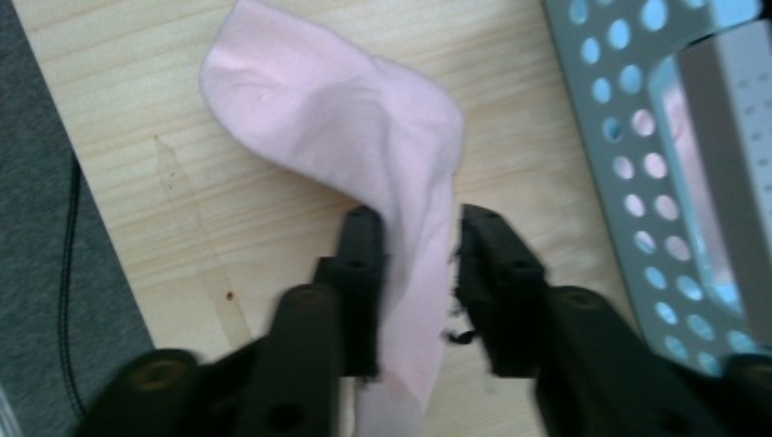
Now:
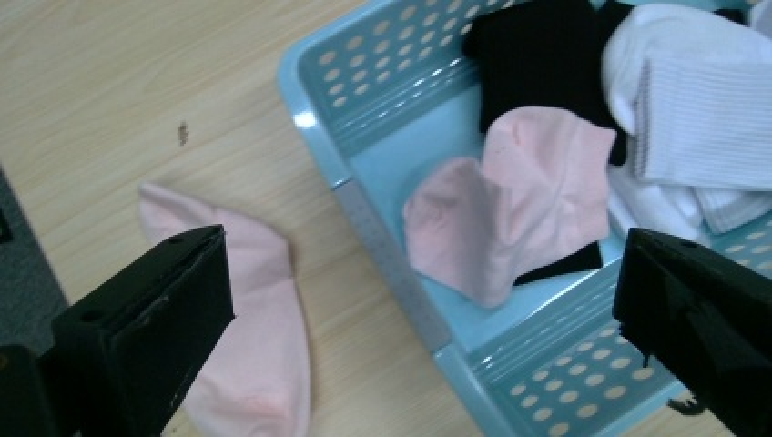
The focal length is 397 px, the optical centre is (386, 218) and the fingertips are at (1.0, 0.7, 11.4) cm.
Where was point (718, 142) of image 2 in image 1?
out of view
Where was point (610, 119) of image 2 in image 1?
out of view
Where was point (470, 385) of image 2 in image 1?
out of view
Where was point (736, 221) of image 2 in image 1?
out of view
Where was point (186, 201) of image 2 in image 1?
[310, 31]
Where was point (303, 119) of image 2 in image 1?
out of view
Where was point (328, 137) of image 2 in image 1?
out of view
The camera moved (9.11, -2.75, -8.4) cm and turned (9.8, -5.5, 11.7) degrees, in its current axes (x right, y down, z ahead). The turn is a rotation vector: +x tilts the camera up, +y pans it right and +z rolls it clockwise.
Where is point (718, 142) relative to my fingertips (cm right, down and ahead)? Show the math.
Same point in image 1: out of view, so can't triangulate
Estimated depth: about 22.8 cm
Right of the camera: about 19.3 cm
Down from the camera: about -4.4 cm
From the fingertips = (right, down, depth) - fingertips = (19.3, -4.4, 22.8) - (1.0, 0.7, 11.4) = (18.3, -5.1, 11.4) cm
If I closed now, would that point be between the fingertips? no
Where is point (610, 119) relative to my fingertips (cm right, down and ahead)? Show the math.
Same point in image 1: out of view, so can't triangulate
Estimated depth: about 23.3 cm
Right of the camera: about 13.3 cm
Down from the camera: about -5.9 cm
From the fingertips = (right, down, depth) - fingertips = (13.3, -5.9, 23.3) - (1.0, 0.7, 11.4) = (12.3, -6.6, 11.9) cm
If I closed now, would that point be between the fingertips? no
